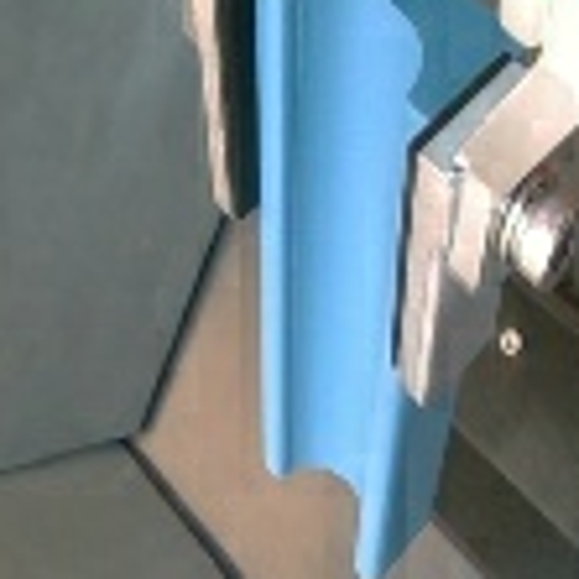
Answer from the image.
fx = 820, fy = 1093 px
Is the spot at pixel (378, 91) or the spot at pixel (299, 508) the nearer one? The spot at pixel (378, 91).
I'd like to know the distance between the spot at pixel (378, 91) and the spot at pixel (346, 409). Just about 59 millimetres.
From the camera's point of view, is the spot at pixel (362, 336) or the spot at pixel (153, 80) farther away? the spot at pixel (153, 80)
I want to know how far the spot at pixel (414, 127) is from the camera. It's about 114 millimetres away.
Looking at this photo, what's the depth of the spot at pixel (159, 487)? Depth: 547 millimetres.
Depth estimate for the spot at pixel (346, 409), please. I'd estimate 176 millimetres.
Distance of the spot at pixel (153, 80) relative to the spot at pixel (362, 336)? I get 359 millimetres.
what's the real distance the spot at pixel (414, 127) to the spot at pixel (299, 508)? Estimated: 389 millimetres.
